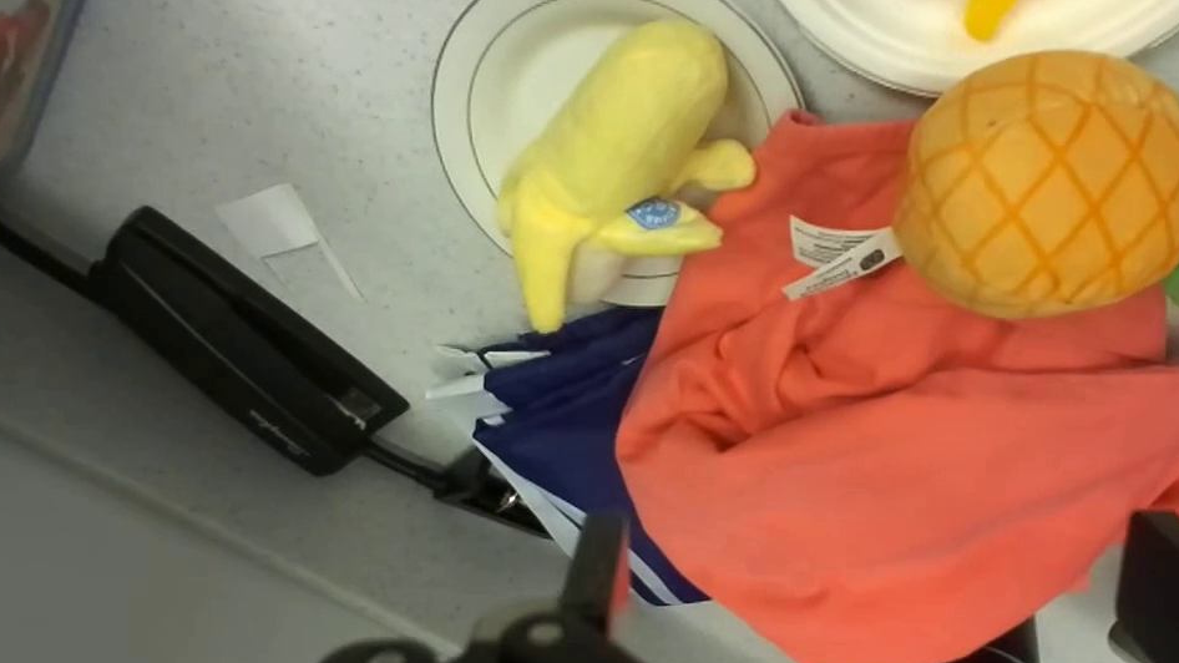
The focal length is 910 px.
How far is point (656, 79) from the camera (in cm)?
31.5
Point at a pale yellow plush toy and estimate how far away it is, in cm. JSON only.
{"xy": [625, 141], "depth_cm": 32.8}
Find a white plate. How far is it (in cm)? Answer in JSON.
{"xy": [887, 40], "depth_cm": 32.0}
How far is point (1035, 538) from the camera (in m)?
0.39
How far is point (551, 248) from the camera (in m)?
0.37
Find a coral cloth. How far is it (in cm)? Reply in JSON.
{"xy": [922, 527], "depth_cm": 39.1}
